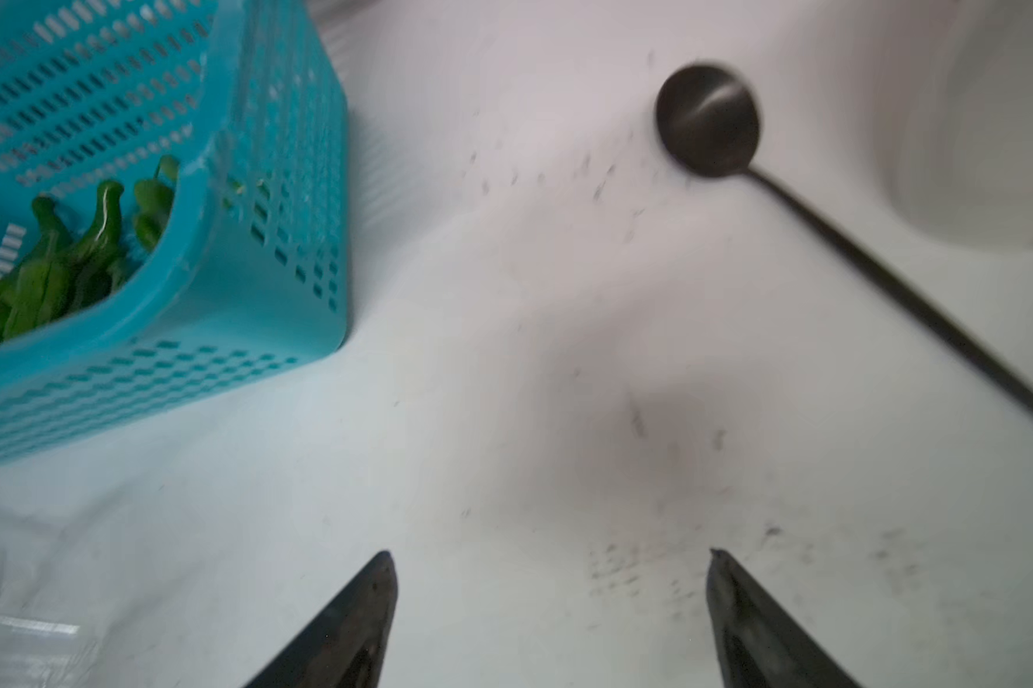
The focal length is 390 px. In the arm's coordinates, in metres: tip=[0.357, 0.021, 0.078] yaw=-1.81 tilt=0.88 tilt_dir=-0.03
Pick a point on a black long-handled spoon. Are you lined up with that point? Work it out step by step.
Black long-handled spoon: pixel (708, 120)
Spot straight below the gripper: (593, 553)
Offset right in the picture ≈ 0.064 m
Offset up in the picture ≈ 0.179 m
Picture right, in the arm's axes = (cos(yaw), sin(yaw)) = (cos(-1.81), sin(-1.81)) = (-0.237, -0.972)
Picture up, in the arm's axes = (-sin(yaw), cos(yaw)) = (0.972, -0.237)
Move = offset right · picture right + offset up · picture up = 0.064 · (-0.237, -0.972) + 0.179 · (0.972, -0.237) = (0.159, -0.105) m
Target = tip + move = (0.357, 0.021) + (0.159, -0.105) = (0.516, -0.084) m
Distance to move = √(0.159² + (-0.105)²) = 0.191 m
Lined up (within 0.02 m)? 0.191 ≥ 0.02, so no
